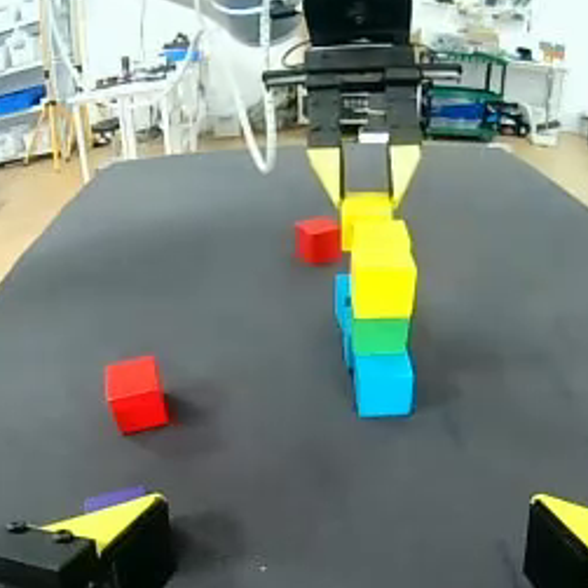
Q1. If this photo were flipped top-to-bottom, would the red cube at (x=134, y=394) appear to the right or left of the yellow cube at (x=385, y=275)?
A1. left

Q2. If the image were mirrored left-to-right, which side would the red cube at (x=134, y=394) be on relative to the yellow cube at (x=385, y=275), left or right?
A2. right

